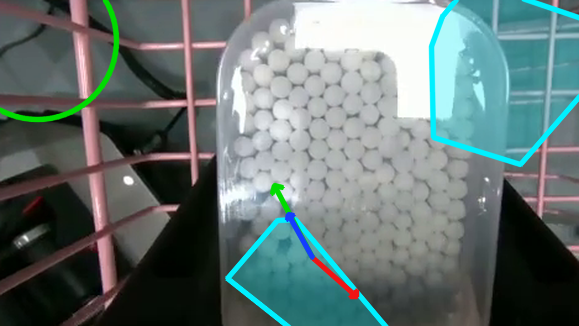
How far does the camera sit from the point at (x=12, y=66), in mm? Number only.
861
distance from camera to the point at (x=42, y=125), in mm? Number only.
602
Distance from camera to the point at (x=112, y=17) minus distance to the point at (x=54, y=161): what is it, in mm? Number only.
199
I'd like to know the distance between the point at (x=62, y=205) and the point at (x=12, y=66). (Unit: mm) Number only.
425
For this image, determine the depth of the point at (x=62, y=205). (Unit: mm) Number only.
618
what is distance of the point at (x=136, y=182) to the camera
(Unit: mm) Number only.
597
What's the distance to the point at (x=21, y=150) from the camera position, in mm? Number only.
595
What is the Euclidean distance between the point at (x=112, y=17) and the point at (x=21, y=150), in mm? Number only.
328
